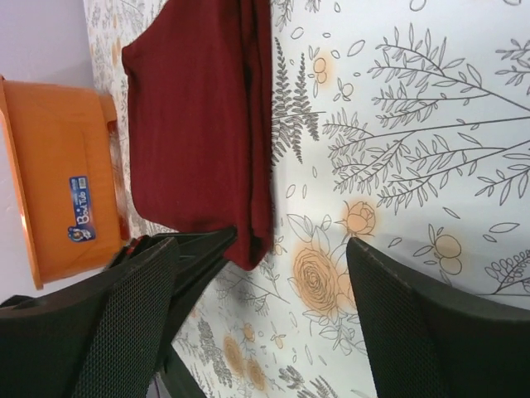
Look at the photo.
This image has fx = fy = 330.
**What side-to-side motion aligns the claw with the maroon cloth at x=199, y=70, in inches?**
left by 2 in

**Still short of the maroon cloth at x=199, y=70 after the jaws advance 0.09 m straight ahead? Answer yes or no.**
yes

